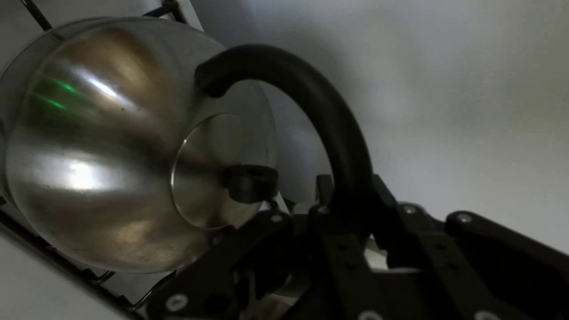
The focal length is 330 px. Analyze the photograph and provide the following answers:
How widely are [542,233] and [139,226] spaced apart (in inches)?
16.10

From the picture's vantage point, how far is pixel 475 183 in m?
0.372

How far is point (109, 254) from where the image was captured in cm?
17.6

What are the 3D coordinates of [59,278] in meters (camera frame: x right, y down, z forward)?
(-0.214, 0.110, 0.307)

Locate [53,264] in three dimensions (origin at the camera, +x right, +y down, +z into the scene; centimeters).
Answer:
(-21.5, 9.5, 30.0)

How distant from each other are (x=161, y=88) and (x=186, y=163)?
40 mm

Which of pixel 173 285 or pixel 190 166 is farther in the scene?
pixel 190 166

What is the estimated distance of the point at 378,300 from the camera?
74mm

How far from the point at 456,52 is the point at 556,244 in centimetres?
24.9

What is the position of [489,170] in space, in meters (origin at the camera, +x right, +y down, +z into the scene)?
(0.217, 0.010, 0.350)

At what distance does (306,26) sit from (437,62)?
153 mm

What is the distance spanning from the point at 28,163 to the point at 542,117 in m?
0.368

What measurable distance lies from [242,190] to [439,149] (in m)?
0.280

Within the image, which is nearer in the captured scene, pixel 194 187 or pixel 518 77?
pixel 194 187

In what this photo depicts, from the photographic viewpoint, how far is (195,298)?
0.083 m

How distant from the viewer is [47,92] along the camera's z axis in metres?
0.153

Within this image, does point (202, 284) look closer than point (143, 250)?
Yes

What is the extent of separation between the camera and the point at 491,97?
297 mm

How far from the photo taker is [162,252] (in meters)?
0.181

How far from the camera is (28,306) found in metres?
0.293

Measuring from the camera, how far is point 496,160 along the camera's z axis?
0.336 m

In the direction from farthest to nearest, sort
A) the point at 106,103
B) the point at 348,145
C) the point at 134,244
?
the point at 134,244
the point at 106,103
the point at 348,145

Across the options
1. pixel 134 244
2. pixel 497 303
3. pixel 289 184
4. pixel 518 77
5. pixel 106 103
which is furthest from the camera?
pixel 289 184
